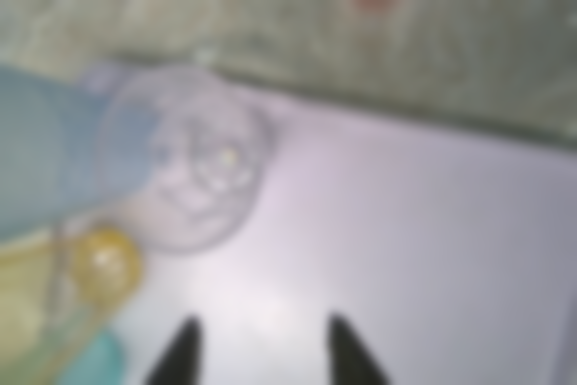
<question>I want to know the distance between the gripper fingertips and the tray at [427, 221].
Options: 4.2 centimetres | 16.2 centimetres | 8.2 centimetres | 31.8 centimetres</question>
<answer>16.2 centimetres</answer>
